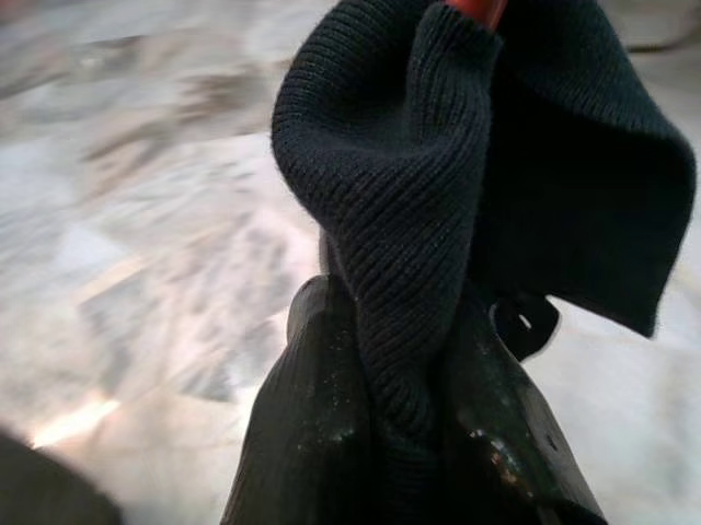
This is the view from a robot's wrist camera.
Looking through the camera, the spot at pixel [26, 410] is about 85.9 centimetres away.
The camera sees the spot at pixel [208, 396] at a depth of 83.8 centimetres.
The distance between the camera and the spot at pixel [245, 302] comes out to 93.5 centimetres.
